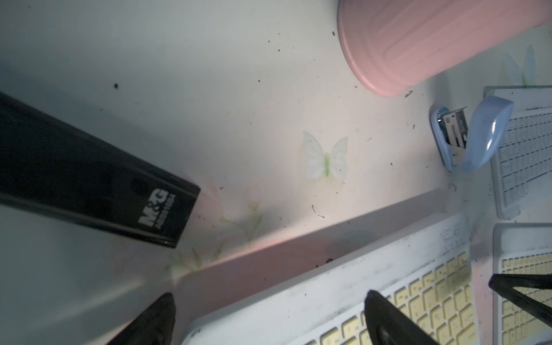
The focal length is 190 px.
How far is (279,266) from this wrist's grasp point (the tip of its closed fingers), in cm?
3.0

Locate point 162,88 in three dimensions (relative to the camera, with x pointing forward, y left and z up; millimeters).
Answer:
(100, 56, 47)

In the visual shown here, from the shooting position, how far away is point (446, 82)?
0.648 feet

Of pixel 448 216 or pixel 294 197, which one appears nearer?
pixel 294 197

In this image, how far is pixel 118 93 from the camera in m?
0.093

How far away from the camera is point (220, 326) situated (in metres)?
0.094

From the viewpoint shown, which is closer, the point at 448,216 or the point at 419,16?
the point at 419,16

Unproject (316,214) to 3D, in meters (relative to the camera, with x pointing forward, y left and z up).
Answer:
(0.136, -0.032, -0.020)

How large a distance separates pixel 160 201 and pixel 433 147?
0.235m

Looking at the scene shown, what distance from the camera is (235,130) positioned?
115mm

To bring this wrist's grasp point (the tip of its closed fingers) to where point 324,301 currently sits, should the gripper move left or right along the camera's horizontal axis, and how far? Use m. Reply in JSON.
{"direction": "right", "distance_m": 0.033}

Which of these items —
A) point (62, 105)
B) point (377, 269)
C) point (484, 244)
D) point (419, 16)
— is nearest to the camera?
point (62, 105)

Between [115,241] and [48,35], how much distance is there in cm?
9.0

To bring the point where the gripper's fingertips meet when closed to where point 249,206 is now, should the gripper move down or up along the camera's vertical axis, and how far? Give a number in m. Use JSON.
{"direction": "up", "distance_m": 0.038}

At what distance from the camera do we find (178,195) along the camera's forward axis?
2.97 inches

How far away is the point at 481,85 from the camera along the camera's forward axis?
22.3 cm

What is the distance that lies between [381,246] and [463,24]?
126 millimetres

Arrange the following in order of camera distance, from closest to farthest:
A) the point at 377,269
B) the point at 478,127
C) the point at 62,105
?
the point at 62,105, the point at 377,269, the point at 478,127

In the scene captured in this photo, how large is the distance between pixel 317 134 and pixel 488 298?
0.931 ft

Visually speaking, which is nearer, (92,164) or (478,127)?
(92,164)

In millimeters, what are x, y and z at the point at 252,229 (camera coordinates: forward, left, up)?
(118, 11, -26)

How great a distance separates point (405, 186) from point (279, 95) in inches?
5.37

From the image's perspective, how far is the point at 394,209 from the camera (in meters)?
0.165

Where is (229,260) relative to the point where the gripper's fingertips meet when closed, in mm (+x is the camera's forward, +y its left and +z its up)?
(17, 24, 9)

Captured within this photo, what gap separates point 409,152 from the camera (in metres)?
0.175

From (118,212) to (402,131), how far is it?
0.681 ft

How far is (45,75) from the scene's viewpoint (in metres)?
0.083
